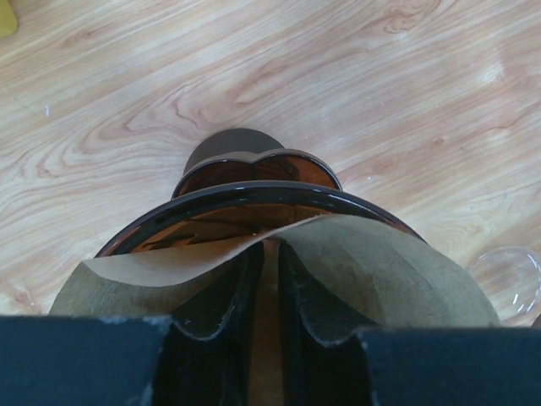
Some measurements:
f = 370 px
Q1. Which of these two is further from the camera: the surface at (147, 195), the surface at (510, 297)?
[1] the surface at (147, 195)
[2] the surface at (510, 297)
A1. [2] the surface at (510, 297)

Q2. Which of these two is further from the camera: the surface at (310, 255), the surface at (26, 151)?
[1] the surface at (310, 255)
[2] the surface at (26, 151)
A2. [2] the surface at (26, 151)

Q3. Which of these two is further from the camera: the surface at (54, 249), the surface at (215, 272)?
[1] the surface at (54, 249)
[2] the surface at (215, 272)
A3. [1] the surface at (54, 249)

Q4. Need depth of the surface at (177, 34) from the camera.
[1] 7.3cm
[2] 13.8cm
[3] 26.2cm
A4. [3] 26.2cm

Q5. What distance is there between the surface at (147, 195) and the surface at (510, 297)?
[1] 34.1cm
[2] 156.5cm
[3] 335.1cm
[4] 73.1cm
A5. [1] 34.1cm

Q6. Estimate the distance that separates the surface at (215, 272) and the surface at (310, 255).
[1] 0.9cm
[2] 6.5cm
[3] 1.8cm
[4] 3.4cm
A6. [4] 3.4cm

